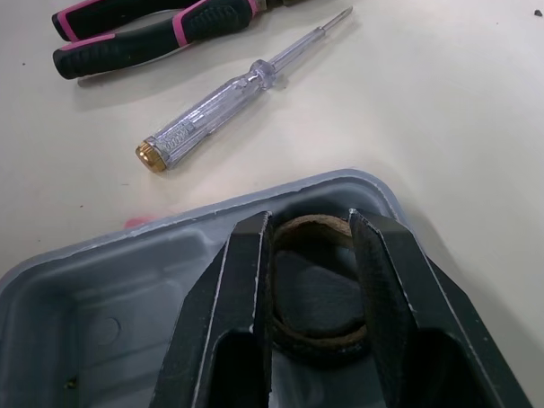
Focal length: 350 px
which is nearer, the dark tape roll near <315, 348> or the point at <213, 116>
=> The dark tape roll near <315, 348>.
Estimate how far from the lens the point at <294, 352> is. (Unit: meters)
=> 0.092 m.
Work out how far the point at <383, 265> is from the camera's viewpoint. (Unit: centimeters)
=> 6.7 cm.
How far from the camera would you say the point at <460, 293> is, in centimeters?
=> 6.2 cm.
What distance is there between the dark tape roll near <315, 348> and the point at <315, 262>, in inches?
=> 1.0 in.
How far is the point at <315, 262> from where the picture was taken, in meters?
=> 0.108 m.
